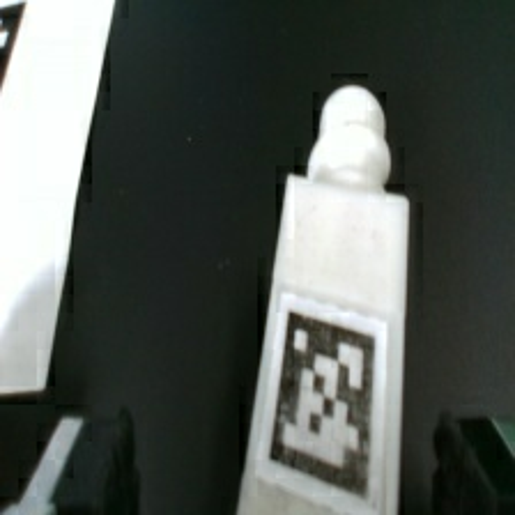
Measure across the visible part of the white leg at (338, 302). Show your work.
Real size: about 3.2 cm
Edge pixels: (271, 300), (406, 305)
Apparent size = sqrt((406 - 271)^2 + (305 - 300)^2) = 135 px
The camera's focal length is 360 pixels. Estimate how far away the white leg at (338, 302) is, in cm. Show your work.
Depth = focal length * real size / apparent size = 360 * 3.2 / 135 = 8.5 cm
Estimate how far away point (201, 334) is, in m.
0.12
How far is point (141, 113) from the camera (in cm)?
16.0
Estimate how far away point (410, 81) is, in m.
0.15
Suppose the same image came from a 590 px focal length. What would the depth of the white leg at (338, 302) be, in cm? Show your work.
Depth = focal length * real size / apparent size = 590 * 3.2 / 135 = 14.0 cm
